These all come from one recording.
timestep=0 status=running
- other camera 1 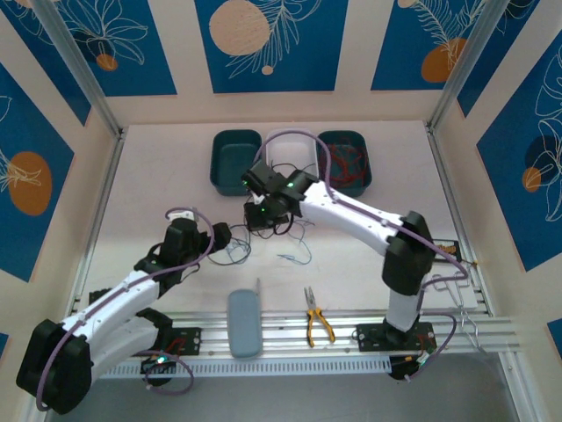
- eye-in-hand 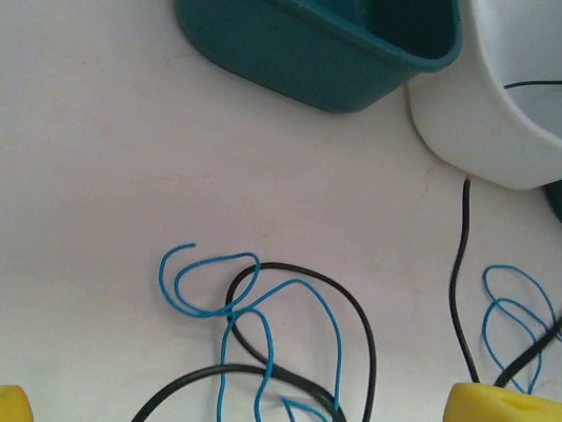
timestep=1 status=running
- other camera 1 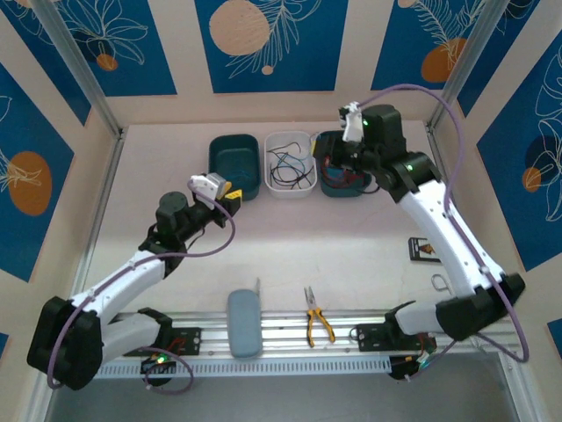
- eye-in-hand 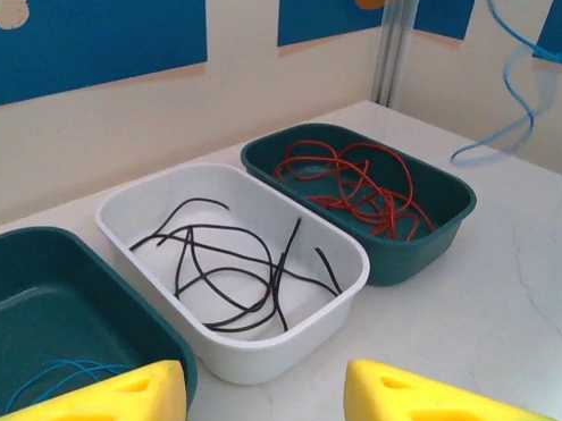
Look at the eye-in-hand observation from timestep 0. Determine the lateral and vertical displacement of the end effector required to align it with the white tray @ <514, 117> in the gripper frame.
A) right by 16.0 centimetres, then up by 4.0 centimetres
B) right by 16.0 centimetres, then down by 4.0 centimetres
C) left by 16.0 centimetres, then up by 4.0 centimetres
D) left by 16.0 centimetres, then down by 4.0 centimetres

A)

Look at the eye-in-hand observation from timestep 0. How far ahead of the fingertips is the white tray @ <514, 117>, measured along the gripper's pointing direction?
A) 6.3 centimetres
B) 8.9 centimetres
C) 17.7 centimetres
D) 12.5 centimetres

C)

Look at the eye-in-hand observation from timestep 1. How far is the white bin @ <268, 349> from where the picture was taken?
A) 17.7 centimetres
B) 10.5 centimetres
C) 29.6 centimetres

C)

